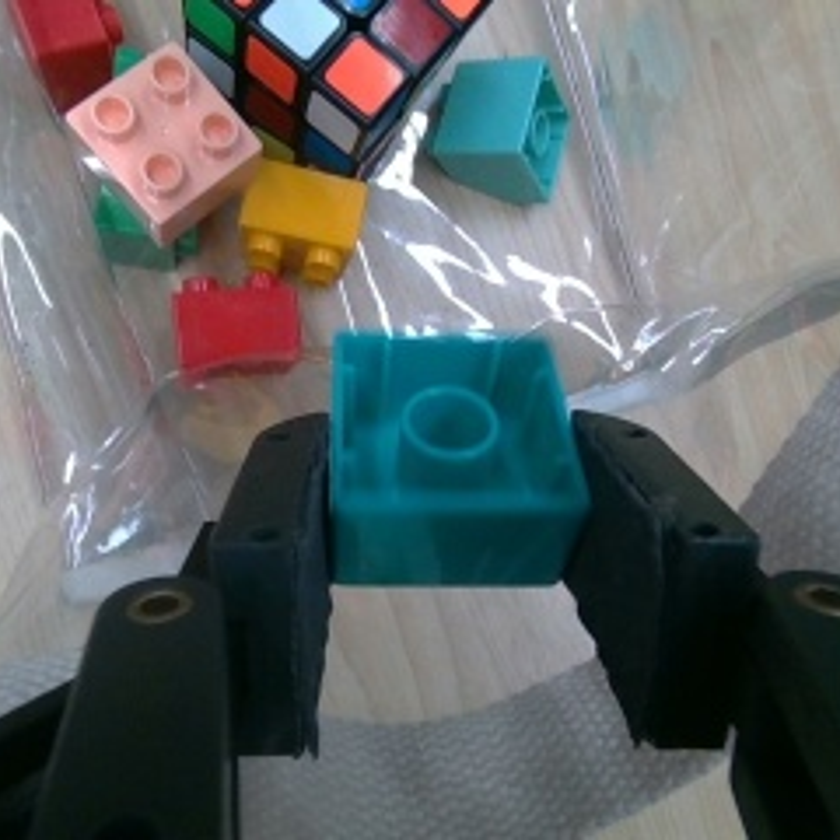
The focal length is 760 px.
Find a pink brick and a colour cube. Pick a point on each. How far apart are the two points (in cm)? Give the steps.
Pink brick: at (159, 127), depth ≈ 17.3 cm
Colour cube: at (320, 64), depth ≈ 17.5 cm
Offset across the image ≈ 4.0 cm
Depth offset = 17.5 - 17.3 = 0.2 cm
Distance = √(offset across the image² + depth offset²) = √(4.0² + 0.2²) = 4.0 cm
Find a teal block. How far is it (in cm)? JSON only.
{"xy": [498, 138], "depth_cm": 22.1}
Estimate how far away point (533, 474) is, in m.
0.093
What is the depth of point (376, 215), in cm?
23.7
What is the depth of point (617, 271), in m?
0.258
